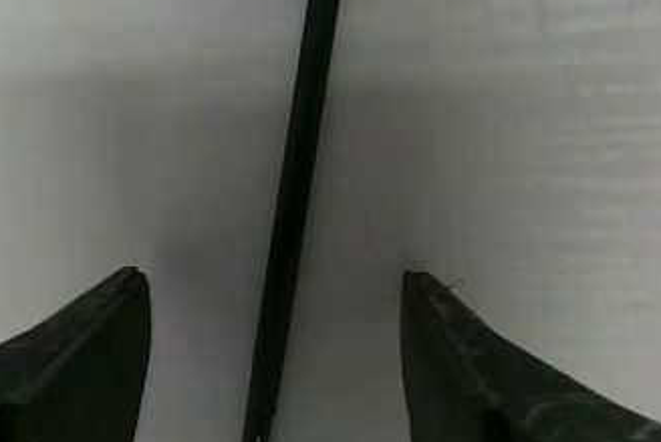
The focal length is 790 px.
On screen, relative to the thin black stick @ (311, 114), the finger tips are lower.
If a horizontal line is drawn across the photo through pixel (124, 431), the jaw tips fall above it.
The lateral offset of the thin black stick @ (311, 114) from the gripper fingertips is 0.7 cm to the right.
